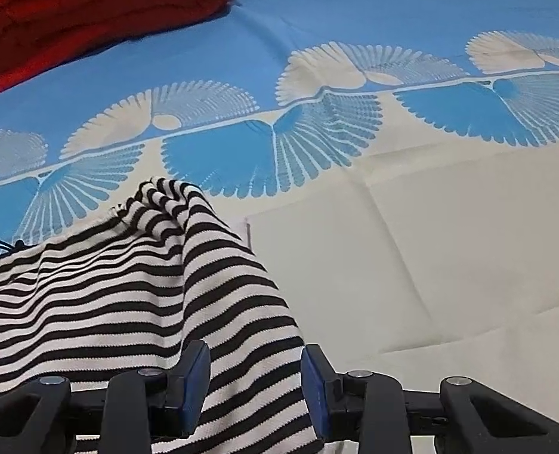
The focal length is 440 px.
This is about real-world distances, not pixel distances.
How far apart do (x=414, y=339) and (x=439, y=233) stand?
0.10 metres

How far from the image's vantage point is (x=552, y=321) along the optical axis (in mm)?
278

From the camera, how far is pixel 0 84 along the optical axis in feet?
2.64

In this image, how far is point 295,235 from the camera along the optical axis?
37.6 cm

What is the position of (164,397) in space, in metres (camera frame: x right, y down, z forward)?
(-0.024, 0.037, 0.089)

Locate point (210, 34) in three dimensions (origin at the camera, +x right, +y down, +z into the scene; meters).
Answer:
(-0.125, -0.363, 0.780)

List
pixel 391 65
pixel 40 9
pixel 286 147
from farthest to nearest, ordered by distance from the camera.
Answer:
pixel 40 9 > pixel 391 65 > pixel 286 147

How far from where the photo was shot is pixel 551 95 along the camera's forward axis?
0.49 metres

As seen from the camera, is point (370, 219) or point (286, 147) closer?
point (370, 219)

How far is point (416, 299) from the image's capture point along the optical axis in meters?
0.31

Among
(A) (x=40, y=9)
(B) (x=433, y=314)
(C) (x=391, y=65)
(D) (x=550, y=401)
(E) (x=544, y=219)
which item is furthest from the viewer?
(A) (x=40, y=9)

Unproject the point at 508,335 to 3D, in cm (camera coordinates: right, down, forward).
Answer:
(16.1, 7.4, 27.7)

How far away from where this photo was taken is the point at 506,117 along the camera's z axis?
464 mm

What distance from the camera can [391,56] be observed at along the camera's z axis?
1.986ft

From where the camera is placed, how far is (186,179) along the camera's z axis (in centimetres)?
46.0

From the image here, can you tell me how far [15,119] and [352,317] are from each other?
26.94 inches

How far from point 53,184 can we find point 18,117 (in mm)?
285

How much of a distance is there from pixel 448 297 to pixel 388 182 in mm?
137

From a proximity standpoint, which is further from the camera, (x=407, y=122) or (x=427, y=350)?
(x=407, y=122)

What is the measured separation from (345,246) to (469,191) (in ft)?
0.44

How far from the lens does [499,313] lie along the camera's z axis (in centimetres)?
29.2

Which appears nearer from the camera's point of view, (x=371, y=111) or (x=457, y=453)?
(x=457, y=453)

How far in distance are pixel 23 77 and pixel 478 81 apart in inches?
34.05
